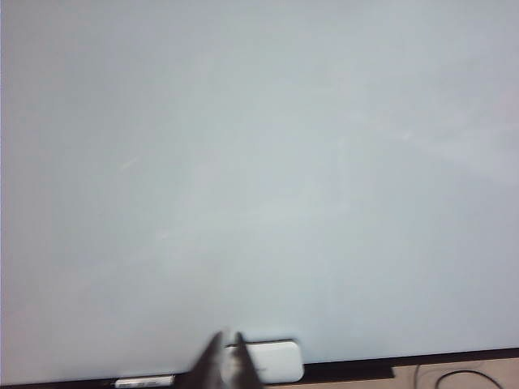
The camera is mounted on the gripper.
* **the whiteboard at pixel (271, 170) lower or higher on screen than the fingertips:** Higher
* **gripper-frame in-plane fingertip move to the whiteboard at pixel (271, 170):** 0.011 m to the right, 0.165 m down
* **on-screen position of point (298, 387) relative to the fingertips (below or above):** Below
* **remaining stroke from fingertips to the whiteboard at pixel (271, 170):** 0.403 m
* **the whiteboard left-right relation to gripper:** Right
